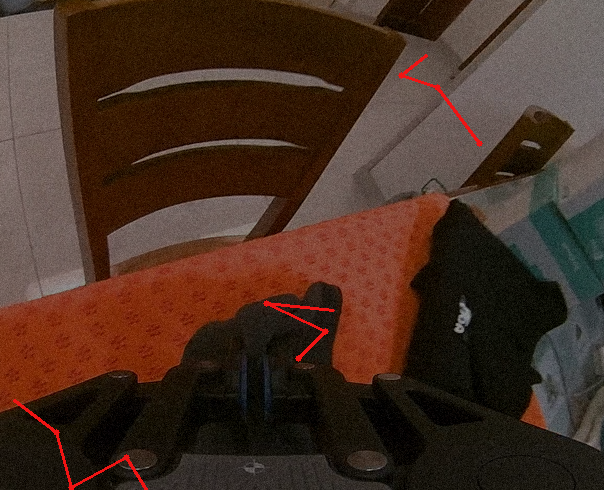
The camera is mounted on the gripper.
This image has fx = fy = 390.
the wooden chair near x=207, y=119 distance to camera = 46.2 centimetres.
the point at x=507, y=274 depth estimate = 45.5 centimetres.
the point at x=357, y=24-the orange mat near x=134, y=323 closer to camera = The orange mat near x=134, y=323.
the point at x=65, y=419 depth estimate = 6.9 centimetres.
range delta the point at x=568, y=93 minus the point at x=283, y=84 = 40.8 centimetres.
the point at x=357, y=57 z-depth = 47.1 centimetres.
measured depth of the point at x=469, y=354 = 38.1 centimetres.
